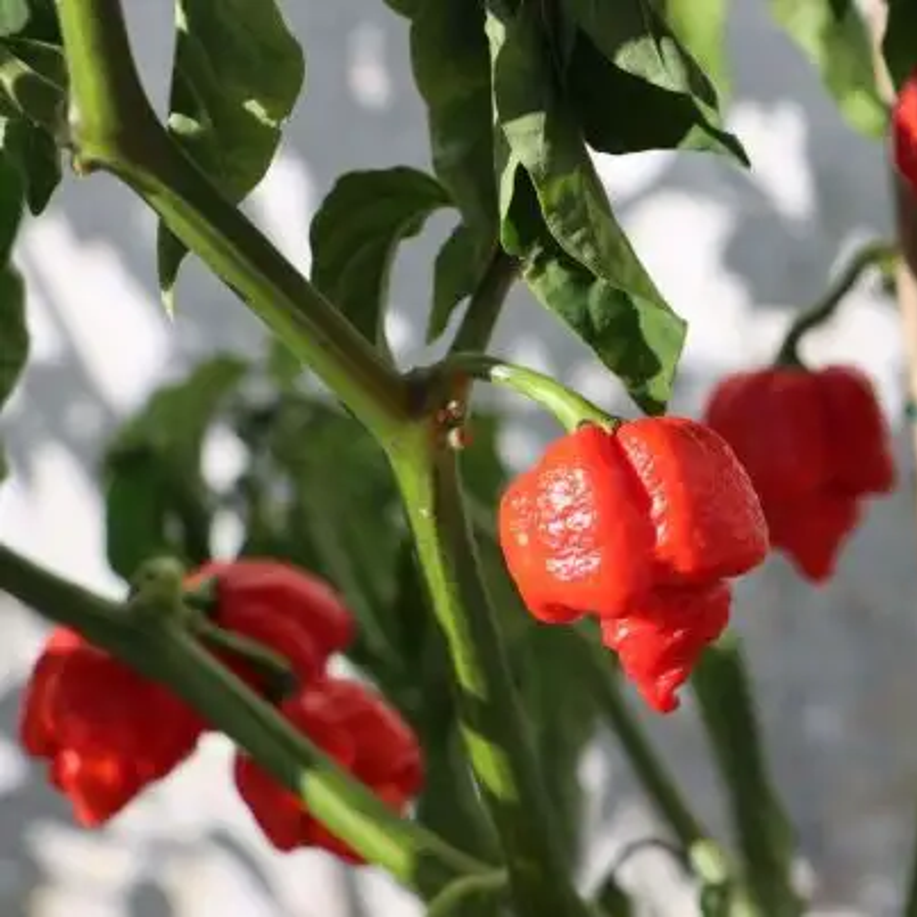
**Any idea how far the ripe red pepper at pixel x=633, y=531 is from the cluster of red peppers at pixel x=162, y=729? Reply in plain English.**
It comes to 14.1cm.

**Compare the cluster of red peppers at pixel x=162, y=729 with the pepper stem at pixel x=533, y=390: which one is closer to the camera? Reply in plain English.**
Should be the pepper stem.

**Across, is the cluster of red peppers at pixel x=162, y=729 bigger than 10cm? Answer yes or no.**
no

